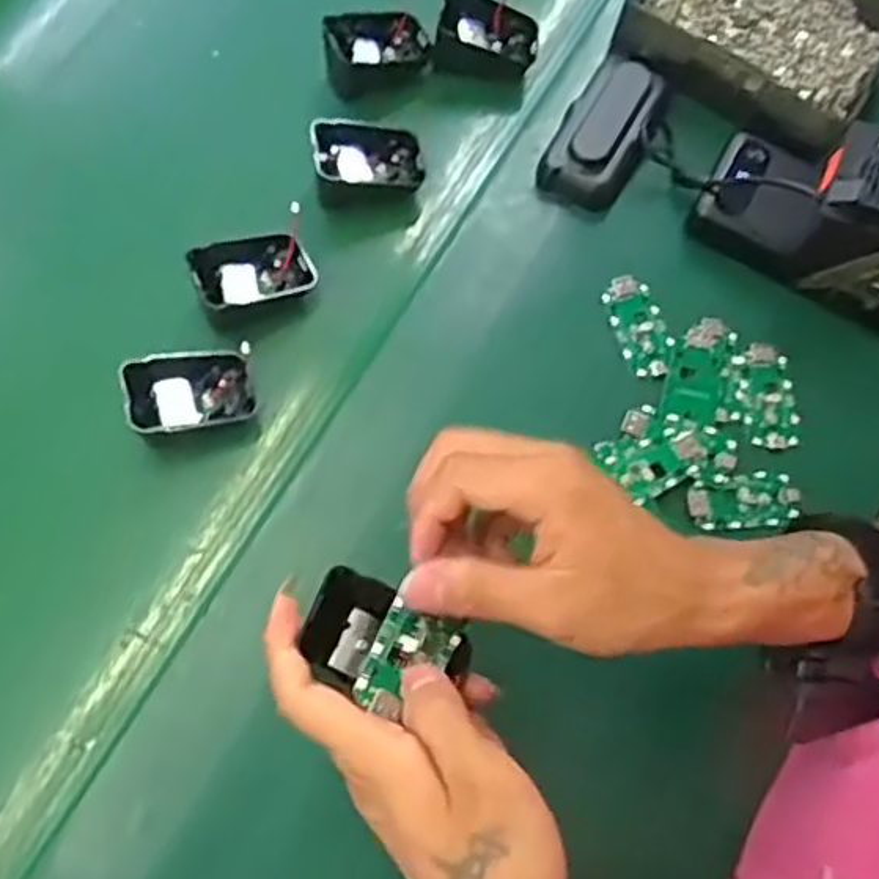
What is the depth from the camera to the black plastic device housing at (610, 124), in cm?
57.4
